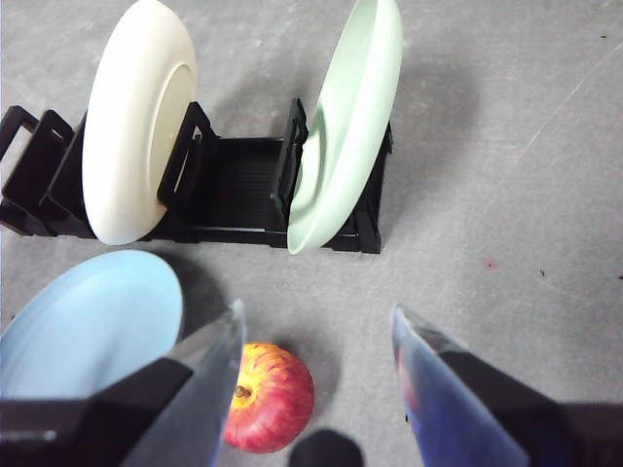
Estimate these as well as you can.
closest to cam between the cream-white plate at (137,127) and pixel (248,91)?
Comparing the cream-white plate at (137,127) and pixel (248,91), the smaller distance from the camera belongs to the cream-white plate at (137,127).
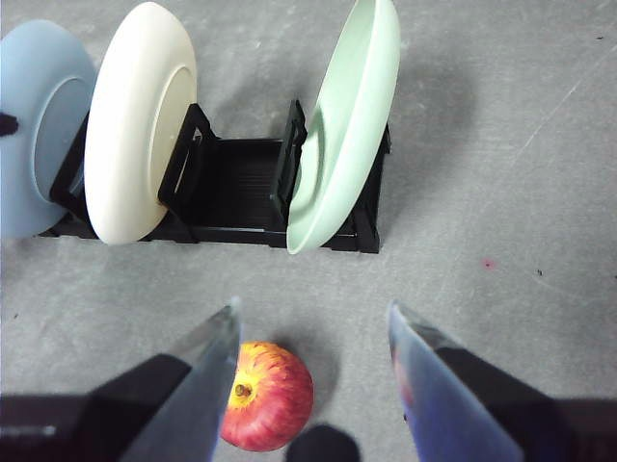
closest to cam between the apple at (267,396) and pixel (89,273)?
Comparing the apple at (267,396) and pixel (89,273), the smaller distance from the camera belongs to the apple at (267,396).
